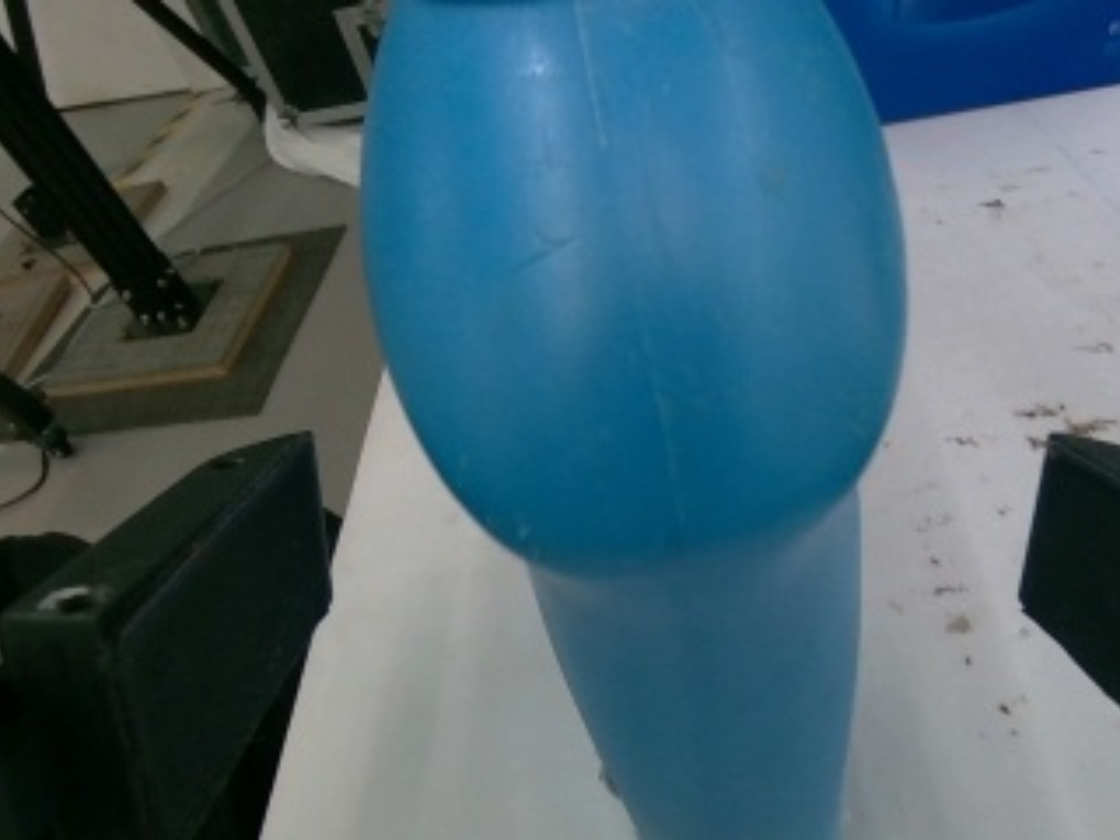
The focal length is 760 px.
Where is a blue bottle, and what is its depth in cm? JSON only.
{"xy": [635, 253], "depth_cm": 5.9}
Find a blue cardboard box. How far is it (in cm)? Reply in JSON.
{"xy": [953, 54], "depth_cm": 34.3}
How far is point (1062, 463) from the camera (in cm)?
8.8
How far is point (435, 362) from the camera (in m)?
0.065
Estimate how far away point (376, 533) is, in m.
0.253
